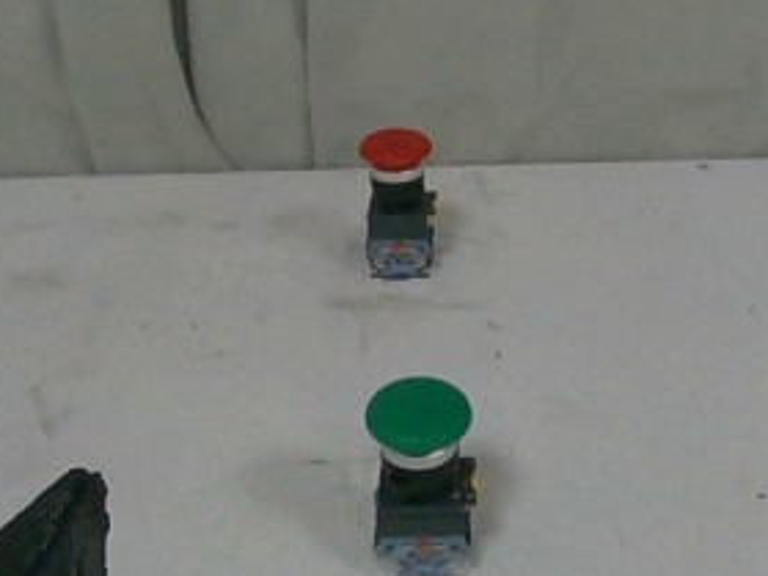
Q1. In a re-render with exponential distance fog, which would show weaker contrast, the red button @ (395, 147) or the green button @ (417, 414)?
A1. the red button

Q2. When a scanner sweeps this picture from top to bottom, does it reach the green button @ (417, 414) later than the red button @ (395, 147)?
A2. yes

